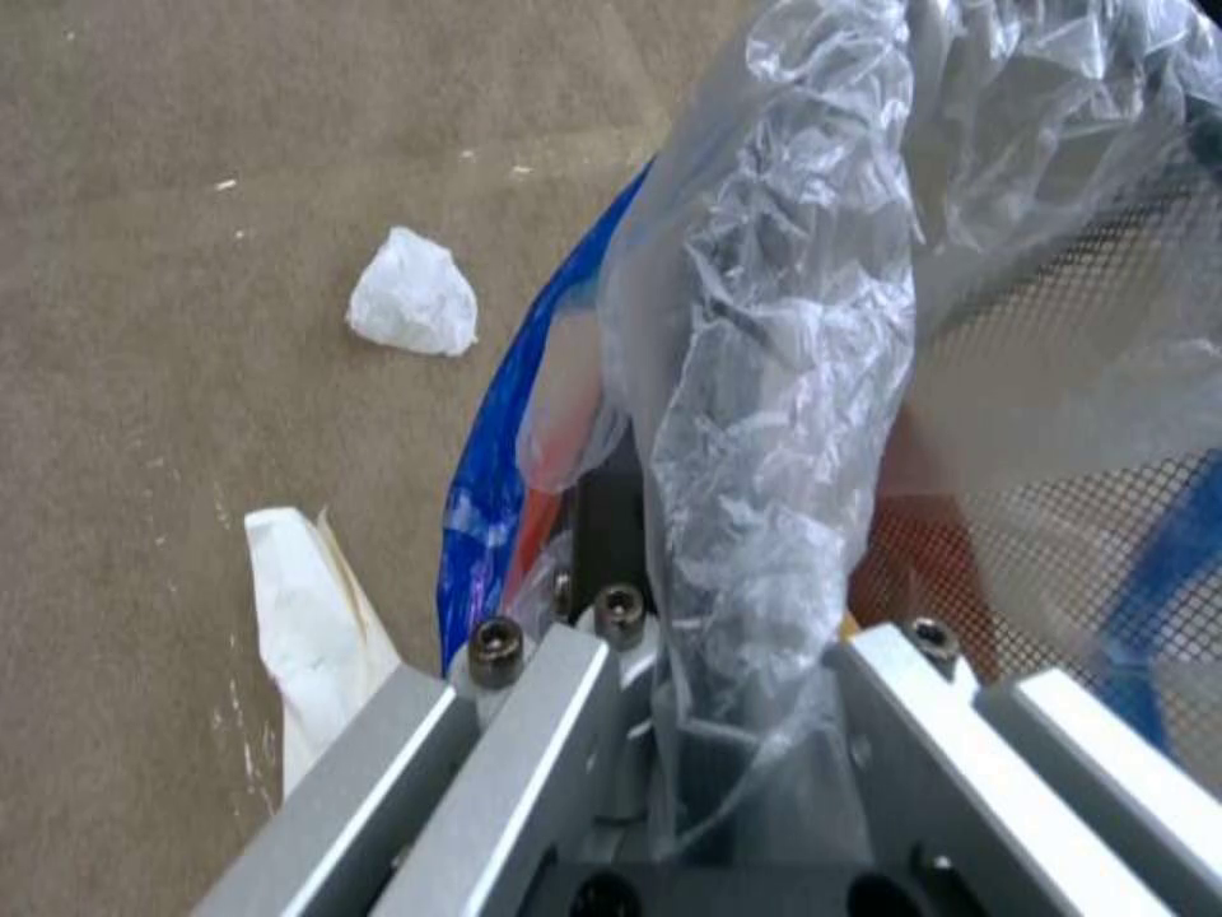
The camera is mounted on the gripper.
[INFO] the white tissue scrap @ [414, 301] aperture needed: 98 mm
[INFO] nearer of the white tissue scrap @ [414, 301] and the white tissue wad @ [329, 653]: The white tissue wad
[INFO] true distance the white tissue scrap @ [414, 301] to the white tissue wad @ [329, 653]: 235 mm
